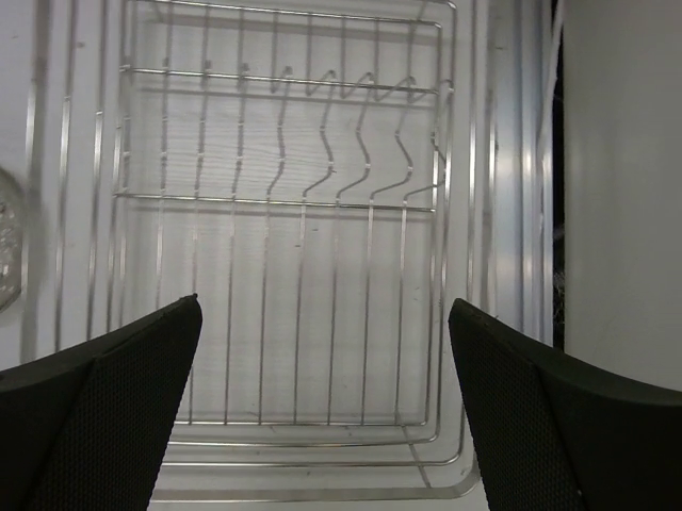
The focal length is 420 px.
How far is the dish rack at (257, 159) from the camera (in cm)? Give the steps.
Actual size: about 40.0 cm
Edge pixels: (31, 251), (470, 248)
Size in the image = sqrt((470 - 31)^2 + (251 - 248)^2) = 439 px
Distance from the camera = focal length * actual size / size in the image = 420 * 40.0 / 439 = 38.3 cm
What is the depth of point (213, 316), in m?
0.382
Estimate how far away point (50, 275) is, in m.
0.371
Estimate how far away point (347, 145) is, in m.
0.391
